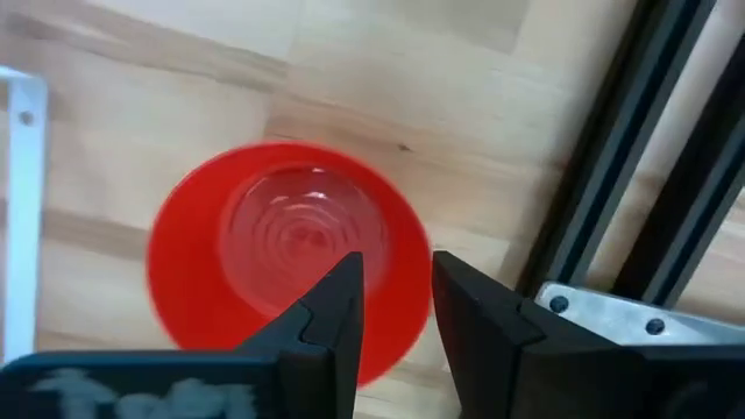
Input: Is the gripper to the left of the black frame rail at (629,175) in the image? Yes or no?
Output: Yes.
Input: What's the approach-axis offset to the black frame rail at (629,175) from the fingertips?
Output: Around 7.2 cm.
